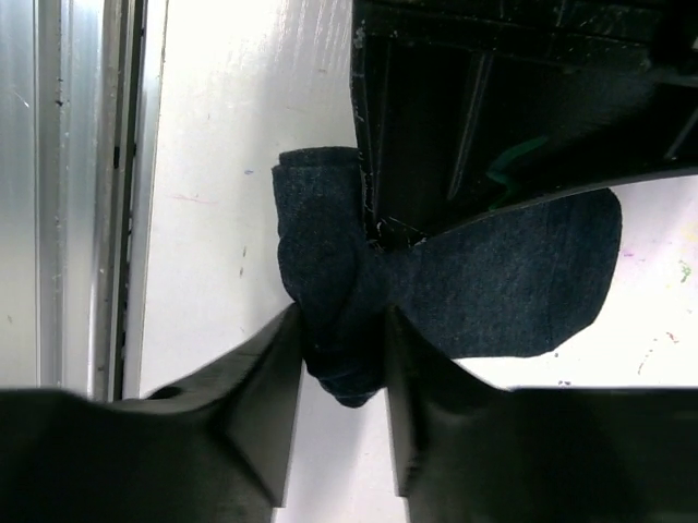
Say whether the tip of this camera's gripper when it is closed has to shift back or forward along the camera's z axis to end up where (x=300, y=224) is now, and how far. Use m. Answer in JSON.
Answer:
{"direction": "back", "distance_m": 0.020}

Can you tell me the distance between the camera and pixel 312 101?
142 millimetres

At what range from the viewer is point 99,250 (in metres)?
0.15

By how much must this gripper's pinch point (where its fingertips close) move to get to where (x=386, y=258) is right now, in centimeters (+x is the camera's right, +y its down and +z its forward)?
(1.5, -1.9, -0.9)

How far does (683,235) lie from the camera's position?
0.17 m

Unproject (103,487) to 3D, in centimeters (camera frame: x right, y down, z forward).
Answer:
(-2.3, 2.1, 3.9)

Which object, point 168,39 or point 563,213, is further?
point 563,213

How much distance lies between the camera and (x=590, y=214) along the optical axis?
15.5 centimetres

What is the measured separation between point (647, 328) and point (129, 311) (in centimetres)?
21.6

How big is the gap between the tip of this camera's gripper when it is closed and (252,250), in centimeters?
4.0

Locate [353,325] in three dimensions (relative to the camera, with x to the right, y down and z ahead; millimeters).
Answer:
(-1, 21, 136)

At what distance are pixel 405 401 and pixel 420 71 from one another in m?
0.06

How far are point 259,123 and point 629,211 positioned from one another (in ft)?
0.48

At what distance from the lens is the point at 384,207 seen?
0.12m

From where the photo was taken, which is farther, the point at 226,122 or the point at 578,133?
the point at 226,122

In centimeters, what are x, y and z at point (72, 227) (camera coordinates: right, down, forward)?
(-9.8, -1.1, 14.6)

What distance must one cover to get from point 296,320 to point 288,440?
1.30 inches

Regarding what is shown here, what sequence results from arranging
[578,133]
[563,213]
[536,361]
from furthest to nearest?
[536,361]
[563,213]
[578,133]

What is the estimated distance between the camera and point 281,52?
0.14 m

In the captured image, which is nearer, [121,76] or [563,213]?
[121,76]

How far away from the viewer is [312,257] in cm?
13.0

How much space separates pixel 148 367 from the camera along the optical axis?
0.17 m

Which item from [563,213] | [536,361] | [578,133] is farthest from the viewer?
[536,361]

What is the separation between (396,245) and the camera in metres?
0.14

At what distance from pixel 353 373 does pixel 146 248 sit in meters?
0.09

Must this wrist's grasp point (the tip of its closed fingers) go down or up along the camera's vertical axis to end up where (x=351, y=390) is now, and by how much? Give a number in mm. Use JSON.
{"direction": "down", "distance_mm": 24}

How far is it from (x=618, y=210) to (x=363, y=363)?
0.11m
